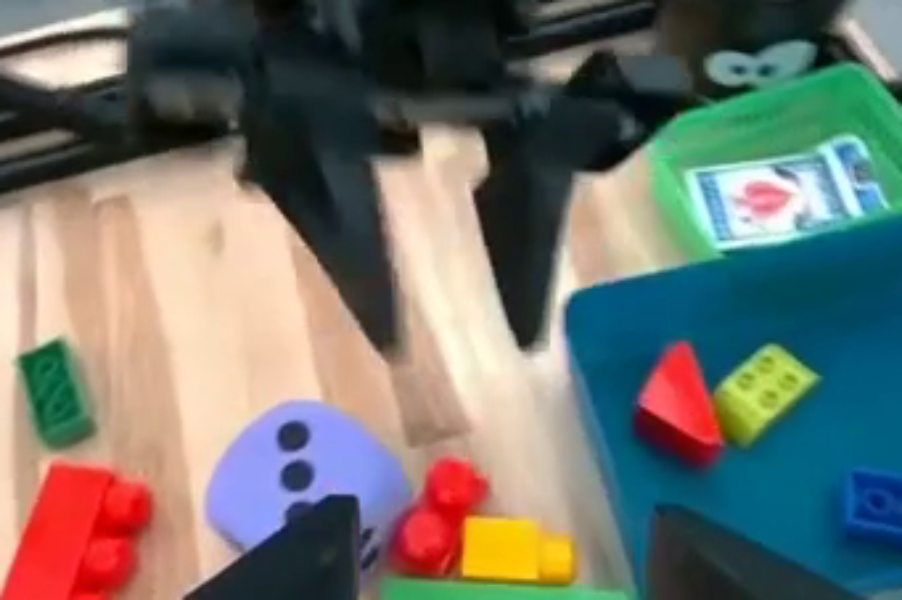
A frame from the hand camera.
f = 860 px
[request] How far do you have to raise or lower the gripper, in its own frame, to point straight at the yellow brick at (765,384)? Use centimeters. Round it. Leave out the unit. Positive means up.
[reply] -11
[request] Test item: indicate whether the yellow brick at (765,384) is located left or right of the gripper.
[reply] right
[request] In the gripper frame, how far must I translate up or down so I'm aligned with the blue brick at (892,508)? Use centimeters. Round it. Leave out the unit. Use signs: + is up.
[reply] -16
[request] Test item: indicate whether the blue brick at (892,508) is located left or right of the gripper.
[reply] right
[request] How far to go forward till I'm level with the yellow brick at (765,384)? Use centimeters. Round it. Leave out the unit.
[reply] 35
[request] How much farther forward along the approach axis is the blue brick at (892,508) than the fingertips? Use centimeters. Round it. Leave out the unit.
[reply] 30
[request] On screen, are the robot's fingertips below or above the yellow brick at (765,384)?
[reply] below
